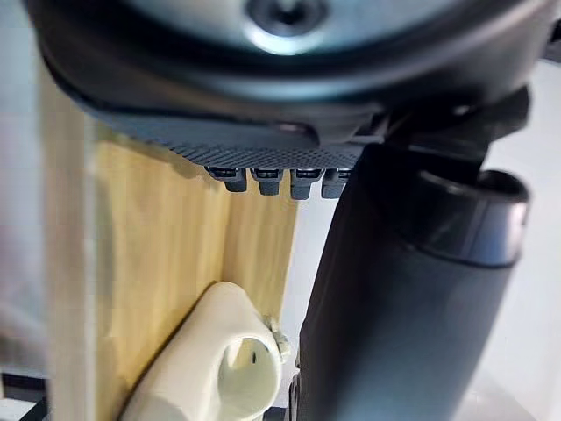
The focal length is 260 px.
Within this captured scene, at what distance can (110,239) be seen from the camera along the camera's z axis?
0.246 feet

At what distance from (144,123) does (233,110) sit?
20 mm

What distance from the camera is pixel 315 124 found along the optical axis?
53 millimetres

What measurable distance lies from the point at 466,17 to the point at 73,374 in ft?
0.412

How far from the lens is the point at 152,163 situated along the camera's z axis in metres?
0.086

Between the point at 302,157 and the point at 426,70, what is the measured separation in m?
0.034

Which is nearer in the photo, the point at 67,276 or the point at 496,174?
the point at 496,174

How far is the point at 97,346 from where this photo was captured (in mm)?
82

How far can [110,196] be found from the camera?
0.071 metres

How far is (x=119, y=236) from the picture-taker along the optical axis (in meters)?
0.078

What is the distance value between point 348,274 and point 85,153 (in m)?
0.069

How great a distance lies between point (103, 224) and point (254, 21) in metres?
0.063

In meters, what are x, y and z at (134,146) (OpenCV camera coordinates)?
(-0.045, -0.022, 0.074)

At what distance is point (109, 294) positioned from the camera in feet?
0.261

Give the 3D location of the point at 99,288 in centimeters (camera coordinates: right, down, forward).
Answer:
(-5.5, 1.9, 7.6)

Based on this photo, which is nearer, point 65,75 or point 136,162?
point 65,75

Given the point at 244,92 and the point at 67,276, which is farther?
the point at 67,276

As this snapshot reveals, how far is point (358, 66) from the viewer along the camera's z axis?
0.140 feet

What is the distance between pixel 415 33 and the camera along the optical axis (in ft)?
0.130

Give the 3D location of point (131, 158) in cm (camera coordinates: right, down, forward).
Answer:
(-4.5, -1.9, 7.5)

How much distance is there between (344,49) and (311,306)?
0.181 ft
